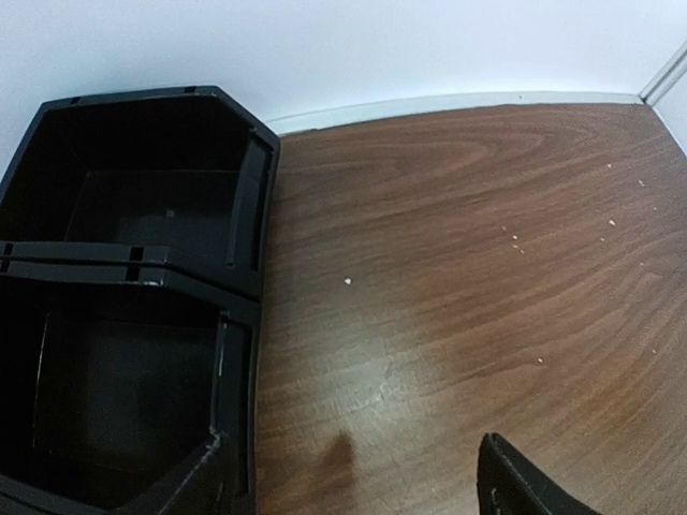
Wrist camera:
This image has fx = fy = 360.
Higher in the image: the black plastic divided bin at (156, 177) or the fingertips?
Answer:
The black plastic divided bin at (156, 177)
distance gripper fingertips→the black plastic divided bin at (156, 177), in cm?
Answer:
25.4 centimetres
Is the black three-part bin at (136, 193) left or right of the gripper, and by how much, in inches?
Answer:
Left by 6.7 inches
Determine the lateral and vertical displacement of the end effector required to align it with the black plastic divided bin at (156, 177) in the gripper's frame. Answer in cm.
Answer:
Left by 15.8 centimetres, up by 4.9 centimetres
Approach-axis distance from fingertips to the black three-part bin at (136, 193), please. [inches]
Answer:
7.1 inches
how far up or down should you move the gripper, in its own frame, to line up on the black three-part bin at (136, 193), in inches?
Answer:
Up by 1.6 inches
